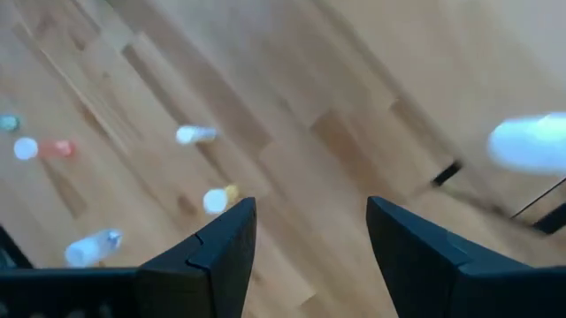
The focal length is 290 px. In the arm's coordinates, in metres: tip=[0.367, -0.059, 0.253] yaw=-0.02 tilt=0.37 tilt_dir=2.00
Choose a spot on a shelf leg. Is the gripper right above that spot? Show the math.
Shelf leg: at (448, 172)
Going straight down, the gripper lands at: (331, 168)
Error right in the image ≈ 0.143 m
Error up in the image ≈ -0.003 m
Image right, in the arm's axes = (cos(yaw), sin(yaw)) = (cos(-0.02), sin(-0.02)) = (1.000, -0.020)
Image up, in the arm's axes = (-sin(yaw), cos(yaw)) = (0.020, 1.000)
Move = error right * image right + error up * image up = 0.143 * (1.000, -0.020) + (-0.003) * (0.020, 1.000) = (0.143, -0.006) m
New position = tip + move = (0.367, -0.059) + (0.143, -0.006) = (0.510, -0.065) m
Length of the move = sqrt(0.143^2 + (-0.006)^2) = 0.143 m
Lined up (within 0.02 m)? 0.143 >= 0.02, so no
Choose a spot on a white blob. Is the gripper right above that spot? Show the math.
White blob: at (529, 144)
Going straight down, the gripper lands at: (331, 168)
Error right in the image ≈ 0.117 m
Error up in the image ≈ 0.026 m
Image right, in the arm's axes = (cos(yaw), sin(yaw)) = (cos(-0.02), sin(-0.02)) = (1.000, -0.020)
Image up, in the arm's axes = (-sin(yaw), cos(yaw)) = (0.020, 1.000)
Move = error right * image right + error up * image up = 0.117 * (1.000, -0.020) + 0.026 * (0.020, 1.000) = (0.118, 0.024) m
New position = tip + move = (0.367, -0.059) + (0.118, 0.024) = (0.485, -0.035) m
Length of the move = sqrt(0.118^2 + 0.024^2) = 0.120 m
Lined up (within 0.02 m)? 0.120 >= 0.02, so no
